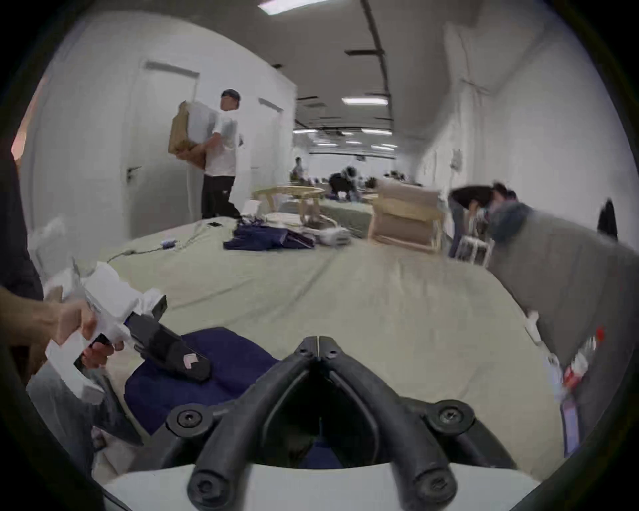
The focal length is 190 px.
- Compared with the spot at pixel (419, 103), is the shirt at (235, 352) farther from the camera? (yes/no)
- no
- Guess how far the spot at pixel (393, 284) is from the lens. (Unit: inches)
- 22.9 inches
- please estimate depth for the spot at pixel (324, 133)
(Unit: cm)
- 681.7 centimetres
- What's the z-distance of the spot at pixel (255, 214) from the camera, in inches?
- 40.3 inches
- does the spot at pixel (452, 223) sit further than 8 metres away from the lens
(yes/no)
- no
